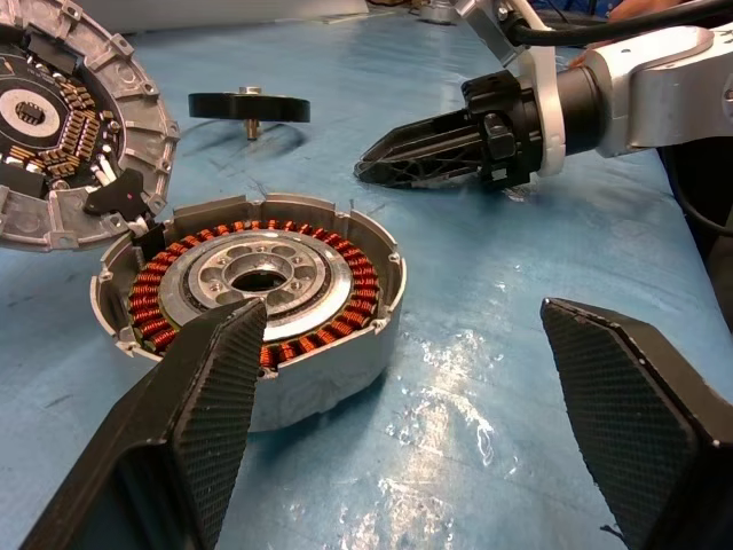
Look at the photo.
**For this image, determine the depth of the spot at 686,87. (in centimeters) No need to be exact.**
22cm.

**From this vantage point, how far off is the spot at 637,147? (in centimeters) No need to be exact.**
25cm.

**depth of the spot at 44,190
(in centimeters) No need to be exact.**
14cm.

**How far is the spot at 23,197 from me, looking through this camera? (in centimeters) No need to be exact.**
13cm.

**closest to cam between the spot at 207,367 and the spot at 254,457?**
The spot at 207,367.

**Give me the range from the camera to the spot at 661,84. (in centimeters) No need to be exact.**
22cm.

